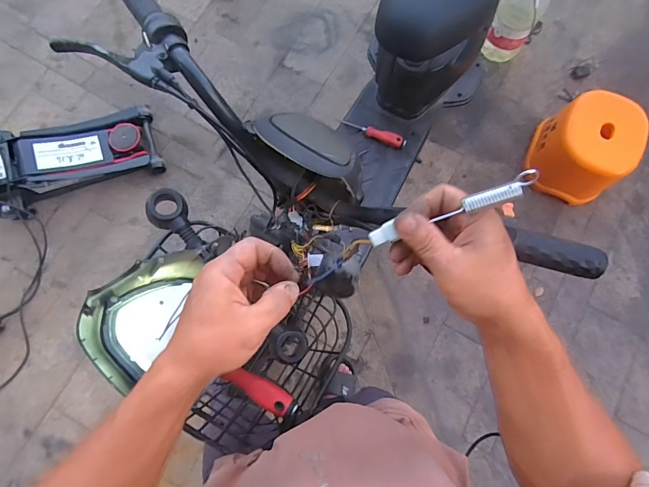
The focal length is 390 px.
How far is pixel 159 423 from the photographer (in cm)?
27.7

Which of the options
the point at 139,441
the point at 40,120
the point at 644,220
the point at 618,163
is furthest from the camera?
the point at 40,120

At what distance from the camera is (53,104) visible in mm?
1417

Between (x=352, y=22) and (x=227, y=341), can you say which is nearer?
(x=227, y=341)

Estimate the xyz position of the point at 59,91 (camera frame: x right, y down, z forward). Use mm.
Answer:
(-978, -562, 1419)

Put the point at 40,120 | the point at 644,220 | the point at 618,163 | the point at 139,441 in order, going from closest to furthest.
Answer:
the point at 139,441 → the point at 618,163 → the point at 644,220 → the point at 40,120

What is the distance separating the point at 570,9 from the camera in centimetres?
142.2

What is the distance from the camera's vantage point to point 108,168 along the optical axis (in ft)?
4.313

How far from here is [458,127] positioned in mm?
1377

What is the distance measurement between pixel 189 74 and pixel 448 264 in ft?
1.198

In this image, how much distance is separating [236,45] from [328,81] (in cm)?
37.5

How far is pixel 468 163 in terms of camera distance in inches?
52.73

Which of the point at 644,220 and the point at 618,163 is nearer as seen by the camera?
the point at 618,163

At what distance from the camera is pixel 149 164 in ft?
4.356

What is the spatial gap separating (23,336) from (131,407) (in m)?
1.263

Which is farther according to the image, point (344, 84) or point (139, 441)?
point (344, 84)

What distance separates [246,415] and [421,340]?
0.695 meters

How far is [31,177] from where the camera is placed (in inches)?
49.28

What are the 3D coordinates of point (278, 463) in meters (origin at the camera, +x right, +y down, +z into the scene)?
(-0.045, 0.215, 0.377)

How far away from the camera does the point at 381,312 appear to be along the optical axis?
1241mm

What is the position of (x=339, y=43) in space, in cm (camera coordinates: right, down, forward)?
(5.4, -74.2, 143.3)

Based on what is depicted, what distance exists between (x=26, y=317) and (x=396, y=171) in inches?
48.42

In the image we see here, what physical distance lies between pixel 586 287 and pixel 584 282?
2.3cm
